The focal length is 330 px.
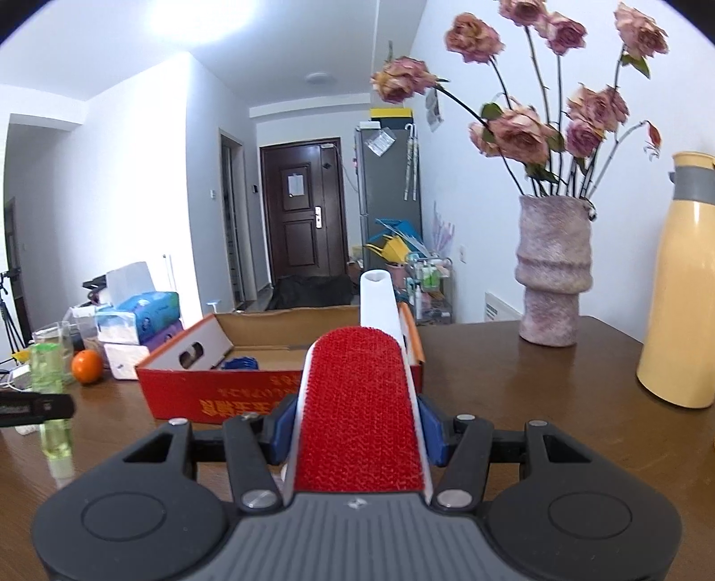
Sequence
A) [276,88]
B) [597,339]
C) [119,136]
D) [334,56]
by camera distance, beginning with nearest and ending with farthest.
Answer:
[597,339] → [119,136] → [334,56] → [276,88]

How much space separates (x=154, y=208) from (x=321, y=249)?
2.614 meters

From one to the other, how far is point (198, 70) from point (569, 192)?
3362mm

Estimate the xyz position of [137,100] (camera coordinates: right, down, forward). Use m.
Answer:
(-2.039, -2.041, 2.011)

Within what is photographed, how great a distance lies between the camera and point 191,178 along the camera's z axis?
2.405 meters

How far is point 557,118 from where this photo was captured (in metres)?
0.673

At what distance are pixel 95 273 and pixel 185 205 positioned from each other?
4.185ft

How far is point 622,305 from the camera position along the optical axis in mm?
575

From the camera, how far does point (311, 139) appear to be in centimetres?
413.2

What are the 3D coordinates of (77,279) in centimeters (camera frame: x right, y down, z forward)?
(-293.2, -45.5, 251.2)

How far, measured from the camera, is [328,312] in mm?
522

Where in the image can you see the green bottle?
(48,370)

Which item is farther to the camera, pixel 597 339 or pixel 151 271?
pixel 151 271

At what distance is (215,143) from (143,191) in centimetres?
99.2

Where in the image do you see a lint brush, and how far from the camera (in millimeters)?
(360,402), 120 millimeters

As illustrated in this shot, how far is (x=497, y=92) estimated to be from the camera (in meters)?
1.006

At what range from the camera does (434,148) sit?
213.1 cm

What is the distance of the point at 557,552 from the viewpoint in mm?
37

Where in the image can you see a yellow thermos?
(684, 304)

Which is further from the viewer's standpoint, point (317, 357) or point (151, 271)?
point (151, 271)
